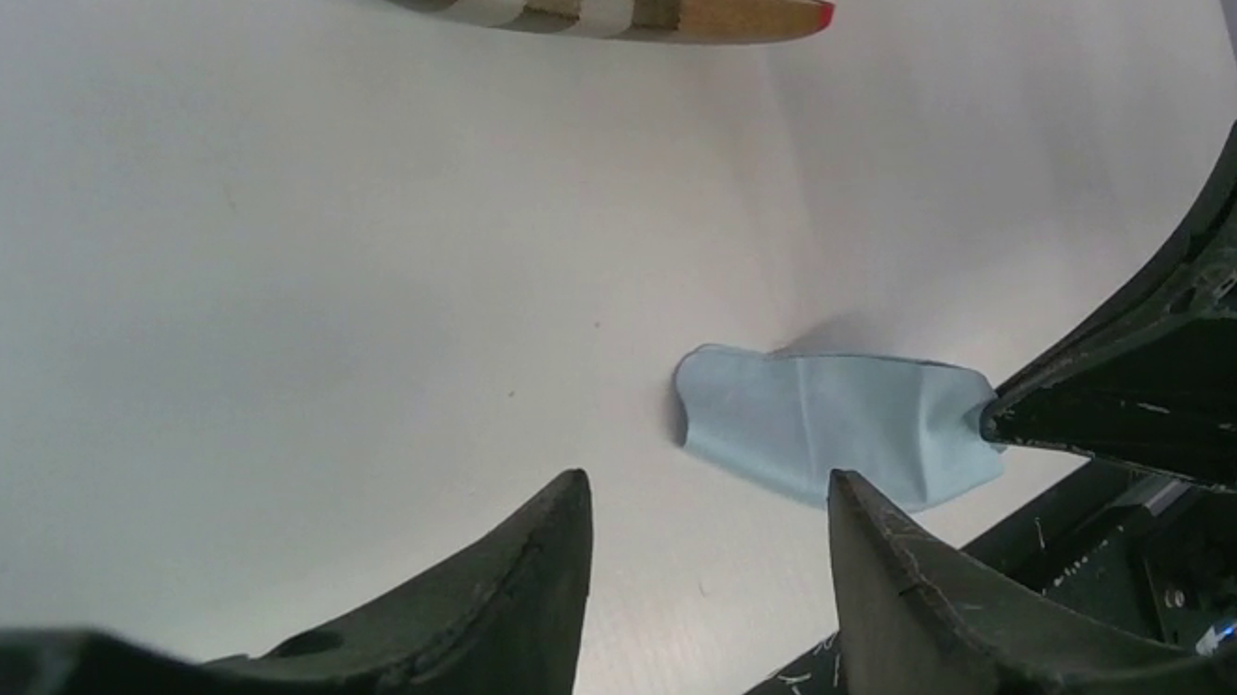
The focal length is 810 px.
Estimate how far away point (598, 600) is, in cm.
25.0
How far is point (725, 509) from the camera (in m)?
0.283
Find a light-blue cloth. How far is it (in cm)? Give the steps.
Pixel: (793, 415)
Edge pixels: (687, 420), (982, 439)
Size in the image = √((982 - 687)² + (439 - 420)²) = 296 px
Real size ≈ 10.7 cm
Depth = focal length · real size / size in the image = 810 · 10.7 / 296 = 29.3 cm
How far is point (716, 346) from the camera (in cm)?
28.9
